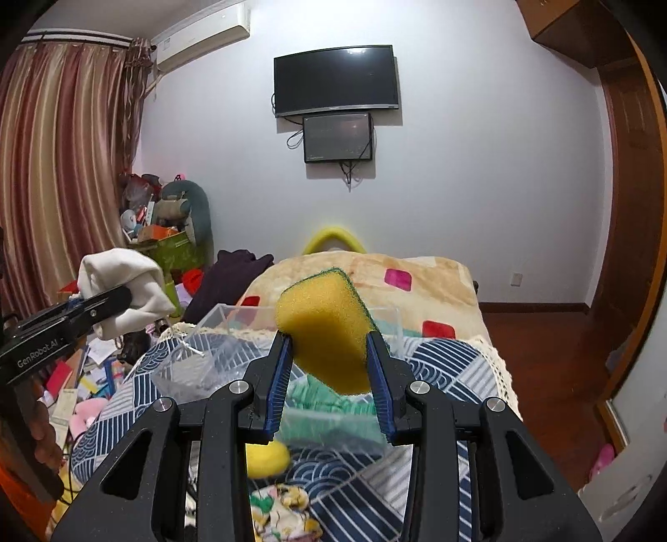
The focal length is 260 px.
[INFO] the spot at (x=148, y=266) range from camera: 0.17 metres
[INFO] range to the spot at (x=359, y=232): 1.55 metres
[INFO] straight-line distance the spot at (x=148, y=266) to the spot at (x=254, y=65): 1.77 metres
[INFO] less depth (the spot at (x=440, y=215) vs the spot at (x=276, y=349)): the spot at (x=276, y=349)
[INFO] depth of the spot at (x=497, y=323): 1.43 metres
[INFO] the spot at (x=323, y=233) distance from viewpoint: 1.58 metres
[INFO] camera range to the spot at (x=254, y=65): 1.22 metres
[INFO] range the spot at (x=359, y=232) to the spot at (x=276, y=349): 1.50 metres
